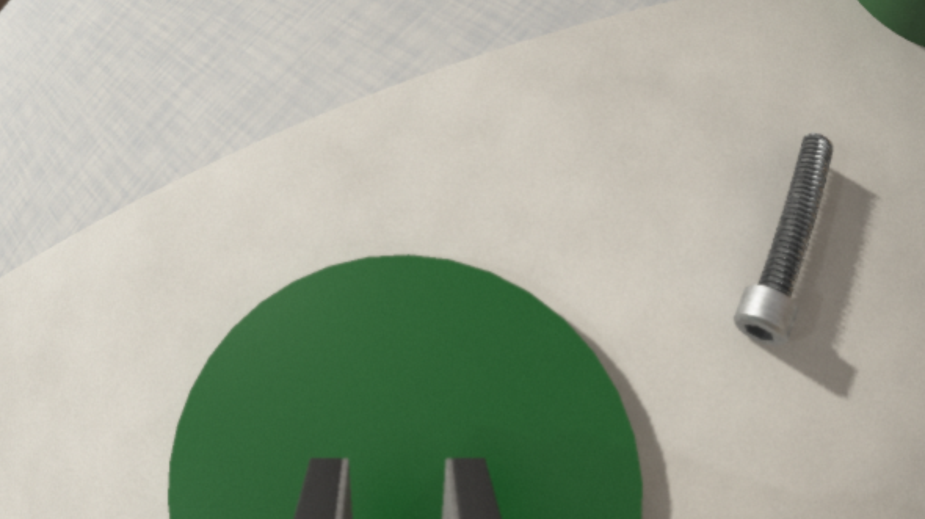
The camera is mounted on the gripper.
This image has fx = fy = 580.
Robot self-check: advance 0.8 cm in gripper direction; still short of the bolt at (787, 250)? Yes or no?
yes
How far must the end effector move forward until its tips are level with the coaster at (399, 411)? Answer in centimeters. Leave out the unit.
2.2
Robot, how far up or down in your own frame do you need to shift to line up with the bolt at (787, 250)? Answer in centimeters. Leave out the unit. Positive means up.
4.2
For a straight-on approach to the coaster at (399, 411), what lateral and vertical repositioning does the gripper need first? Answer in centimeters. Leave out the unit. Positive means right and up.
[0.0, 0.4]
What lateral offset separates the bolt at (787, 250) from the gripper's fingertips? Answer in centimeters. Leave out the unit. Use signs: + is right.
7.8
